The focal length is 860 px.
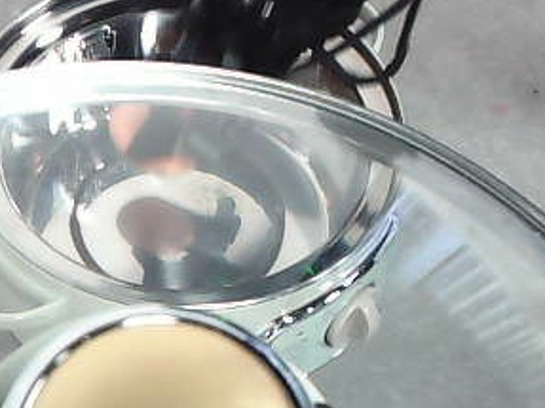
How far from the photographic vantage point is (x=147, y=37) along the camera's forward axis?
0.50m

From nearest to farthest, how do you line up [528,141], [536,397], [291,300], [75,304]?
[75,304] → [291,300] → [536,397] → [528,141]

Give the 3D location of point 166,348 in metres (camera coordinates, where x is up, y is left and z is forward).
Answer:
(-0.019, 0.014, 0.113)

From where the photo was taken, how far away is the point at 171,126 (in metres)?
0.23

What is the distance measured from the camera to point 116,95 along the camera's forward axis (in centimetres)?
21.0

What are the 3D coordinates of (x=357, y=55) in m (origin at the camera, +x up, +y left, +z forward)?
(0.084, -0.047, 0.507)

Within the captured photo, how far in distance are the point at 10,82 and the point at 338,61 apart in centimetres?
32.2

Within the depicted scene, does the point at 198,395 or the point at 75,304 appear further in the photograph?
the point at 75,304

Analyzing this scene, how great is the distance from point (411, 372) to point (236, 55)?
0.26 m

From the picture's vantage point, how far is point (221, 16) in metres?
0.37

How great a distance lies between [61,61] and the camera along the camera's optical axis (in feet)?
1.60

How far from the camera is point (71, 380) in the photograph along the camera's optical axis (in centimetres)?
10.8

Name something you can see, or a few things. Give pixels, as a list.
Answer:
- open pot (35,54)

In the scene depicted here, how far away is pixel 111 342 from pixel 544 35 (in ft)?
2.22

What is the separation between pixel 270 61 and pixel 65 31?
0.17 metres

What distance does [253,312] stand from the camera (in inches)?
14.10

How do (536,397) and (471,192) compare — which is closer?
(471,192)

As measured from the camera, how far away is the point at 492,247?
0.678 feet
